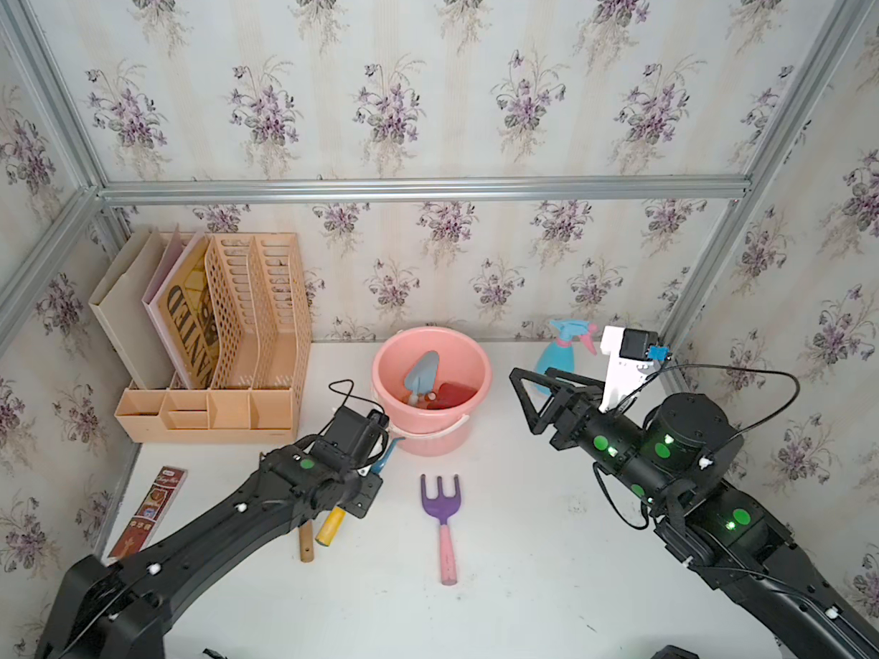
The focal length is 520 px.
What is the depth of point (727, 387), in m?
1.087
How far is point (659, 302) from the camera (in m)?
1.205
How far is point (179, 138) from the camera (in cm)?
91.4
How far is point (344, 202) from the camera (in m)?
1.027
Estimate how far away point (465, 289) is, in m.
1.174
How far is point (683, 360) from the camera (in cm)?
123.7
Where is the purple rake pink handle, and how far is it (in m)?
(443, 505), 0.954 m
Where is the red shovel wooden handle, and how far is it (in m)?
(448, 395), 0.996 m
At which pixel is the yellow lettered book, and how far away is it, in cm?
(188, 311), 97.2 cm
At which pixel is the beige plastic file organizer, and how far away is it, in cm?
(259, 301), 108.0 cm
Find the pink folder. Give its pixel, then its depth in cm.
(178, 252), 94.8 cm
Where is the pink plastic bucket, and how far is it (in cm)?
(430, 382), 104.5 cm
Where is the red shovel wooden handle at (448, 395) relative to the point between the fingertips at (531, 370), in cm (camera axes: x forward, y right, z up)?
36.4, -6.7, -3.2
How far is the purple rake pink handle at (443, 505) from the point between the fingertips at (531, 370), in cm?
40.5
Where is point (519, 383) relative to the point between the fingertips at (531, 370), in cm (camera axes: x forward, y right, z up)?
-3.7, -2.3, -1.6
